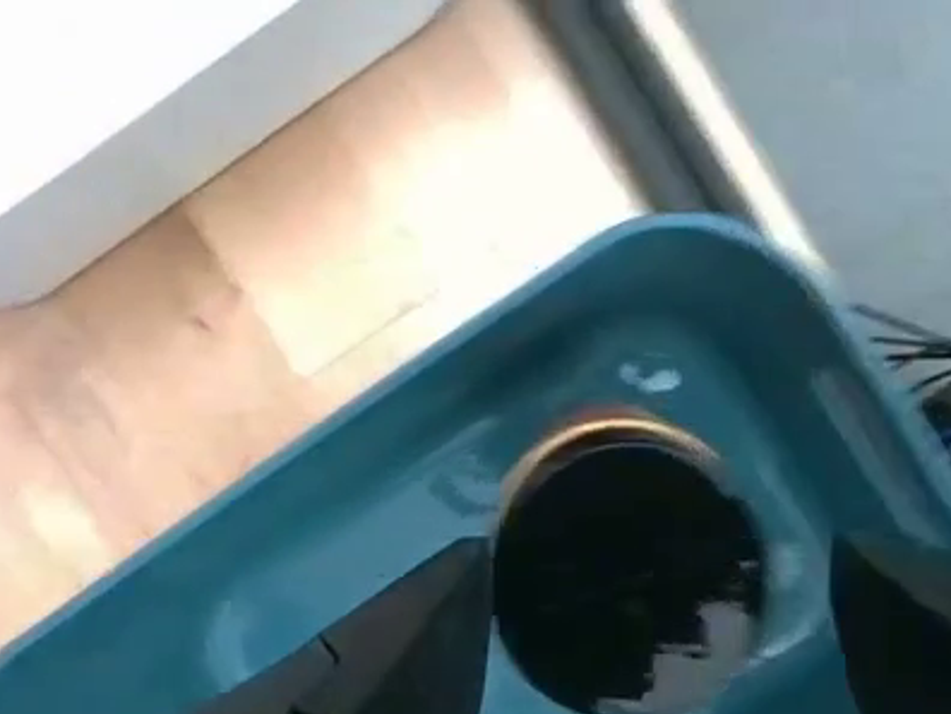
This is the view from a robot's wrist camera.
In the eye-in-hand camera, how far vertically is the blue bin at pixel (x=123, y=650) from the gripper's approach line?
[1] down: 61 millimetres [2] up: 61 millimetres
Answer:
1
With depth held fixed, what translation aligns the gripper with the dark-lidded spice jar?
Answer:
left: 3 millimetres, then down: 11 millimetres
The blue bin, relative to the gripper: left side or right side?
[1] right [2] left
Answer:
2
Along the approach axis only, how far from the fingertips to the blue bin?
[1] 65 millimetres [2] 477 millimetres [3] 245 millimetres [4] 126 millimetres
Answer:
1
What's the along-axis gap between the gripper tips and the dark-lidded spice jar?
Answer:
17 millimetres
